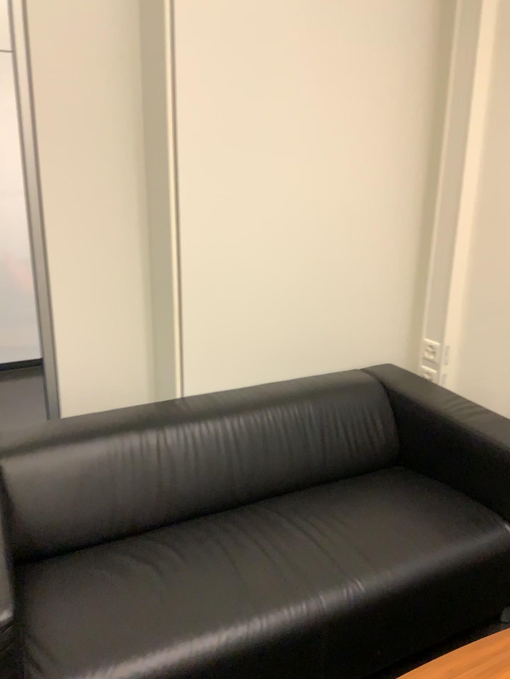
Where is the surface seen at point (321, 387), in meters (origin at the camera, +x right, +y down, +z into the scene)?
(0.26, 0.21, 2.17)

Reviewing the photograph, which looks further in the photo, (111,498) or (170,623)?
(111,498)

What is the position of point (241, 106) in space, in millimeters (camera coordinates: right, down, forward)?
(-41, -756, 1893)

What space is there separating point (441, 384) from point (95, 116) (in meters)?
1.65

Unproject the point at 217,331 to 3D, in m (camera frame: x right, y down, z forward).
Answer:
(-0.13, 0.00, 2.07)

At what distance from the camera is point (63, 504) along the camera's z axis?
5.44 feet

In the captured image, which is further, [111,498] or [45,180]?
[45,180]

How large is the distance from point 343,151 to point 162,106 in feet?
2.21

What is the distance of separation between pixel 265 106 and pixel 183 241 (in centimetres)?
54

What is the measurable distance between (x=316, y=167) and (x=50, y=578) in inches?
62.5

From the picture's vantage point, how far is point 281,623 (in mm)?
1359

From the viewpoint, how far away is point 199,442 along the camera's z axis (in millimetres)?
1851

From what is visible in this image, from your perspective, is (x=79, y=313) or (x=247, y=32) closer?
(x=247, y=32)

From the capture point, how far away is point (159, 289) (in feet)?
7.12

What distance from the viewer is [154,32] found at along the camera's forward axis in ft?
6.28

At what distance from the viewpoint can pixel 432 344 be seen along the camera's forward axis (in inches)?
90.8

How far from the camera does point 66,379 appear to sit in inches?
83.0

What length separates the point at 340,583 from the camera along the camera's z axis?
4.78 feet

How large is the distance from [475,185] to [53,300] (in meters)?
1.58

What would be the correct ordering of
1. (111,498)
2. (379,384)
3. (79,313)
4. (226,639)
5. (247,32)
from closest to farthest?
(226,639) → (111,498) → (247,32) → (79,313) → (379,384)

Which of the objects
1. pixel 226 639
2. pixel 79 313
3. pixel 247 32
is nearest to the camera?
pixel 226 639

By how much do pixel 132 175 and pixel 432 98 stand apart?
1161 mm

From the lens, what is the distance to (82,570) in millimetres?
1535
